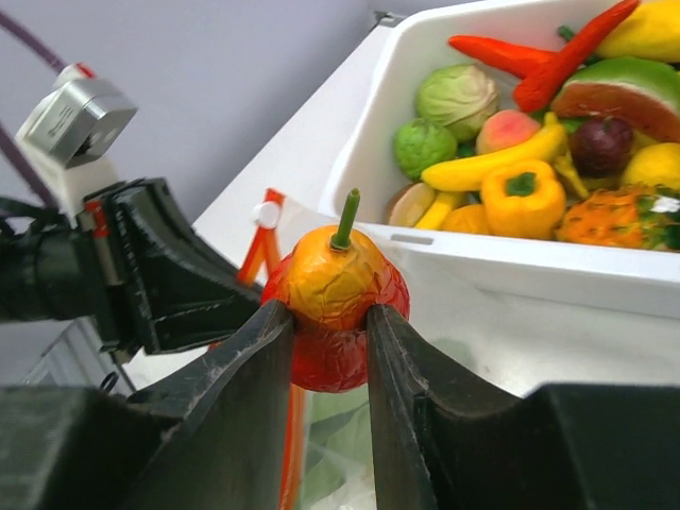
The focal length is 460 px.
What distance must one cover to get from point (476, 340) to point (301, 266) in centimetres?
38.3

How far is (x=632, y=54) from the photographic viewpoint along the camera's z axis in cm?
42.6

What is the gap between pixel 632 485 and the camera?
0.097ft

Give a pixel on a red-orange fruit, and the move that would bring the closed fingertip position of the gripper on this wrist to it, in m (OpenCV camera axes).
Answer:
(337, 308), offset (0.003, -0.002, -0.019)

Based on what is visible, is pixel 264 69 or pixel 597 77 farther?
pixel 264 69

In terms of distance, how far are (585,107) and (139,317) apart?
45.8cm

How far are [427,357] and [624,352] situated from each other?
0.408 m

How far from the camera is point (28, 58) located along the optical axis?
0.534 metres

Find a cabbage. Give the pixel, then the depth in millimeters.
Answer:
[457,96], 528 millimeters

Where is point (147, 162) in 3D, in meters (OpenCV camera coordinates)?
(-0.289, -0.139, 0.683)

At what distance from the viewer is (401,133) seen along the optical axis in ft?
1.702

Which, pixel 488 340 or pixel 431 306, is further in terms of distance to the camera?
pixel 431 306

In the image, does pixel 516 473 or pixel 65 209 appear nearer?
pixel 516 473

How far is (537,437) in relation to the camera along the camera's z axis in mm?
32

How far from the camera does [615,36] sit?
428 millimetres

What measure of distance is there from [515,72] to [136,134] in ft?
1.682

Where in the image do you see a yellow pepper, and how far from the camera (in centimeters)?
(524, 197), 42.2 centimeters

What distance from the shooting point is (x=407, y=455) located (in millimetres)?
61

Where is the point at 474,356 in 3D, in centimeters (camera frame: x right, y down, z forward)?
(13.7, 10.3, 46.8)

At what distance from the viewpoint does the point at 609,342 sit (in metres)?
0.424
